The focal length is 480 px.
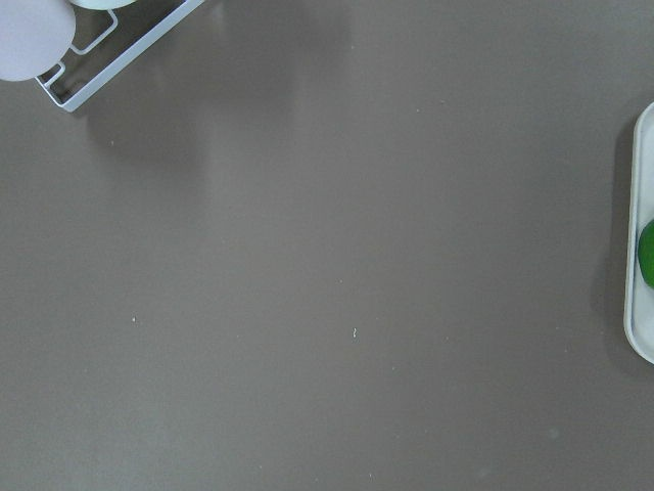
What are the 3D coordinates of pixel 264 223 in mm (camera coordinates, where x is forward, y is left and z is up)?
(404, 54, 21)

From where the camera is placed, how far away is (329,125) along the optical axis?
0.407 metres

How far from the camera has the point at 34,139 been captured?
41.6 centimetres

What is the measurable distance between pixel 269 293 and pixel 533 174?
243 mm

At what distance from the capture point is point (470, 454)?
386 mm

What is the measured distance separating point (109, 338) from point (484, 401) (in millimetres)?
317

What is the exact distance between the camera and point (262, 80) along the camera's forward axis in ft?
1.350

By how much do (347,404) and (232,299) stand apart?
13.0 cm

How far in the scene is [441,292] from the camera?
1.296 ft

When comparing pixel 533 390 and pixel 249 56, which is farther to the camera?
pixel 249 56

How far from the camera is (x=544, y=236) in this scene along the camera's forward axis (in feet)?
1.295

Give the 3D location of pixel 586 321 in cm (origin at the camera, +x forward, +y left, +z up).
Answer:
(38.9, -21.2, -6.0)

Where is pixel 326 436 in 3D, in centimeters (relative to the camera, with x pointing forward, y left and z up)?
(39.1, 0.1, -15.5)

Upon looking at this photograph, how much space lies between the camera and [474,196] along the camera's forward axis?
0.399m

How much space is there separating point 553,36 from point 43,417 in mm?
541

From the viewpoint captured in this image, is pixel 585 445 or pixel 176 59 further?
pixel 176 59

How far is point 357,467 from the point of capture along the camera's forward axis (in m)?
0.389

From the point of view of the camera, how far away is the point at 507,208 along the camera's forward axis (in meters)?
0.397

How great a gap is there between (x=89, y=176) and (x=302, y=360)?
24.3 cm

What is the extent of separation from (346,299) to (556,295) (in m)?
0.172

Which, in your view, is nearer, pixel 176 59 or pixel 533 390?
pixel 533 390
